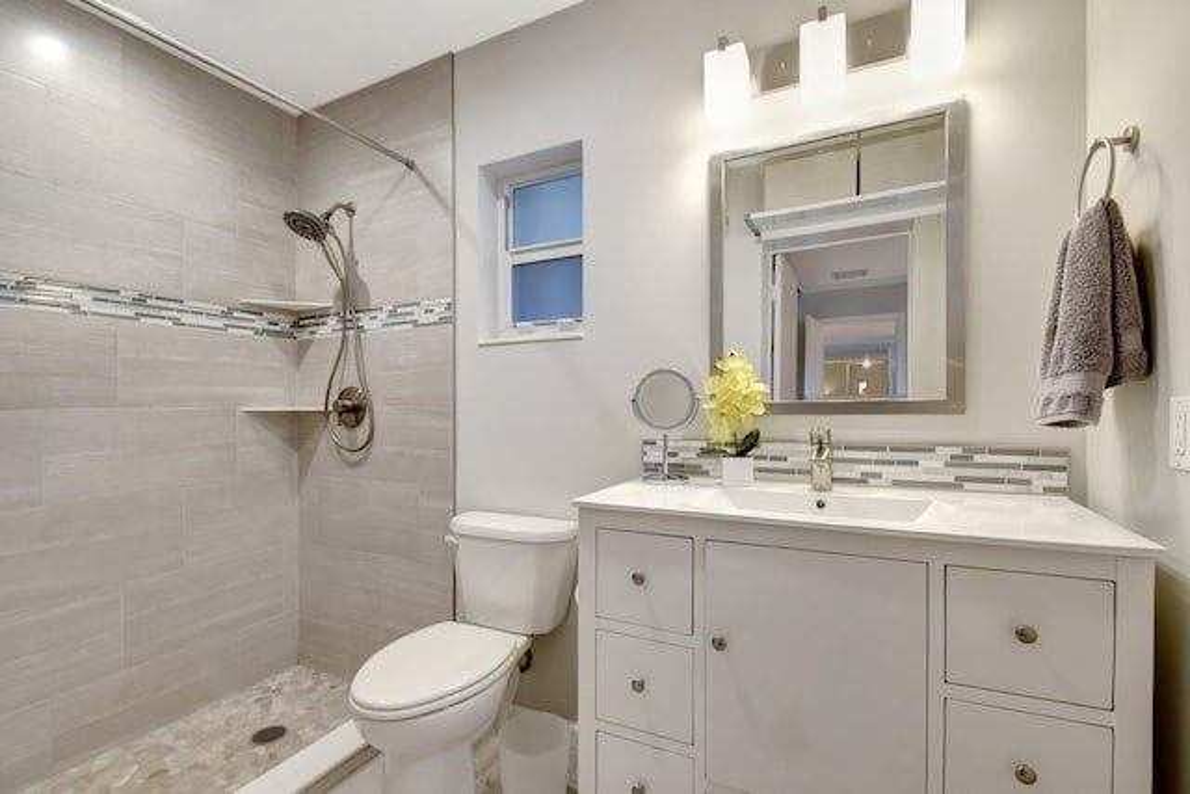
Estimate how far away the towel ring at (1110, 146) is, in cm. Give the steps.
Endpoints: (1129, 125), (1076, 219)
Actual size ≈ 20.3 cm
Size in the image = √((1129 - 1076)² + (219 - 125)²) = 108 px
Focal length ≈ 540 px
Depth = focal length · actual size / size in the image = 540 · 20.3 / 108 = 101.5 cm
